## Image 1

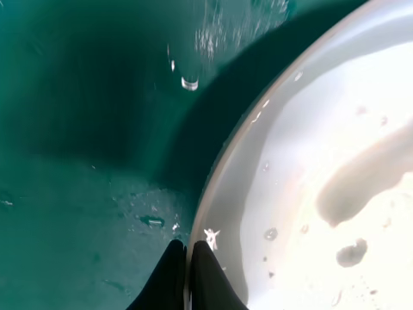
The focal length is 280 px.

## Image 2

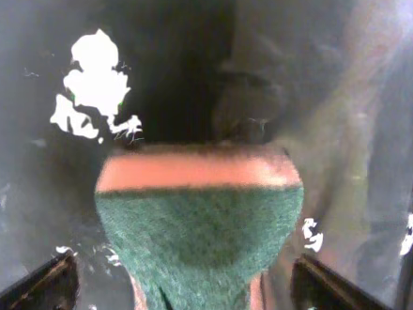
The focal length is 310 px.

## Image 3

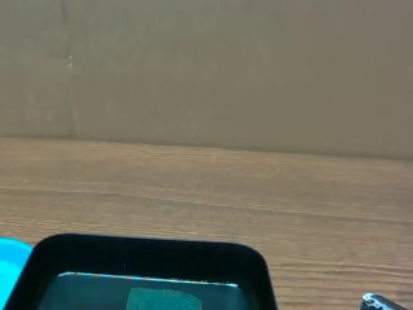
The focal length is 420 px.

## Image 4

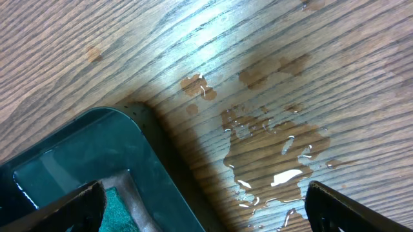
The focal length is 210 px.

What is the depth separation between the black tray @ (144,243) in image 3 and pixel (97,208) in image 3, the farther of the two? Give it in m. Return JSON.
{"result_m": 0.116}
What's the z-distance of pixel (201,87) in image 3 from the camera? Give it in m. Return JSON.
{"result_m": 0.605}
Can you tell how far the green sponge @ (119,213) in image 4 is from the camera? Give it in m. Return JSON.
{"result_m": 0.172}
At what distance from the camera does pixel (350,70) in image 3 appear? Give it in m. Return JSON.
{"result_m": 0.605}
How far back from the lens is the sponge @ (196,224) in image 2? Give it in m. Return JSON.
{"result_m": 0.077}
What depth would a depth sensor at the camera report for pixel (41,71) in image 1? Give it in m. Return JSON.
{"result_m": 0.092}
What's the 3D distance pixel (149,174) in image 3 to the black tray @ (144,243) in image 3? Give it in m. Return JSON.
{"result_m": 0.206}
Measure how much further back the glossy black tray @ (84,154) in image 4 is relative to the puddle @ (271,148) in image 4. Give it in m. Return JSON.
{"result_m": 0.025}
